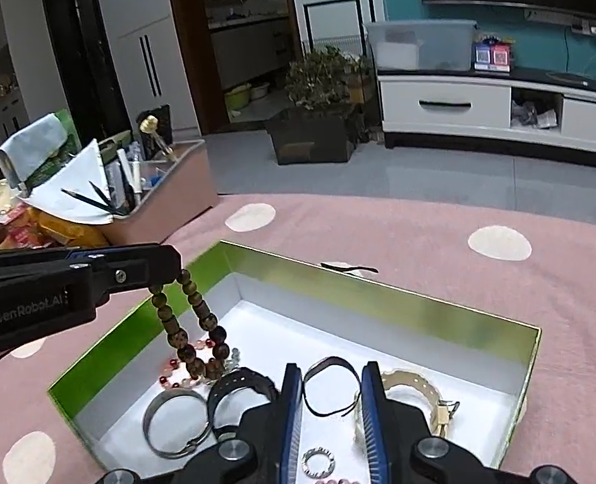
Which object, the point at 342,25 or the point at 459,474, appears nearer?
the point at 459,474

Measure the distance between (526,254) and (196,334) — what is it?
344 millimetres

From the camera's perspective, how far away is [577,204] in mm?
1193

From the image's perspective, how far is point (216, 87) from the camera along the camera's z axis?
2.75 metres

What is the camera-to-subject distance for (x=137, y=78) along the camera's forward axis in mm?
2698

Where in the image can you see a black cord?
[331, 390]

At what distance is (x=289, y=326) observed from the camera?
0.34 metres

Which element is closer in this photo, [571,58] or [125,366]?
[125,366]

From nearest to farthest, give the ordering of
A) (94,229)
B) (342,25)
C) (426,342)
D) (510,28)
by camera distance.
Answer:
(426,342)
(94,229)
(510,28)
(342,25)

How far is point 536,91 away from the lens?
1433mm

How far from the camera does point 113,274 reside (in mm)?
148

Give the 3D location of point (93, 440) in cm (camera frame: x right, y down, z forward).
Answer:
(-17.2, 15.5, 25.6)

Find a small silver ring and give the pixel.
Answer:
[320, 461]

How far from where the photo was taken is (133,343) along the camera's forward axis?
0.954ft

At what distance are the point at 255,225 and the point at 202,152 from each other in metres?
0.14

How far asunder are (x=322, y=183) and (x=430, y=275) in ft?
4.31

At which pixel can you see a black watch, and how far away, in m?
(239, 393), 0.288 m

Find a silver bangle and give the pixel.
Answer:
(173, 425)

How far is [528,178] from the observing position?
1405mm

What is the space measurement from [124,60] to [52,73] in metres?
1.06

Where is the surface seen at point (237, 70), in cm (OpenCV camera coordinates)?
(-53.8, -148.3, 311.0)
